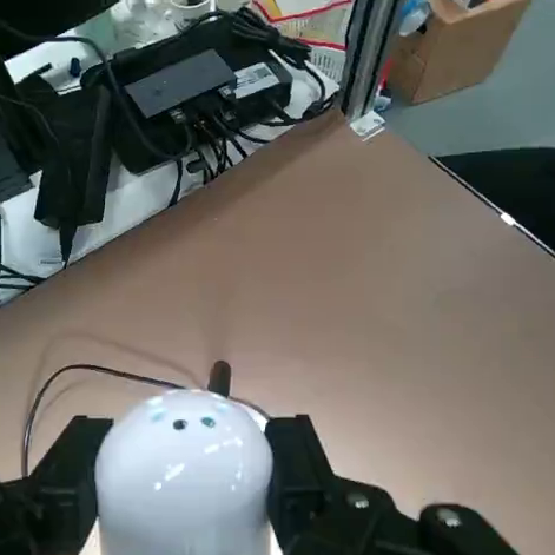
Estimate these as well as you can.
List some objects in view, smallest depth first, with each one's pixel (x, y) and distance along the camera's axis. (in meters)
- black power adapter: [74, 180]; 0.552 m
- cardboard box: [458, 48]; 1.601 m

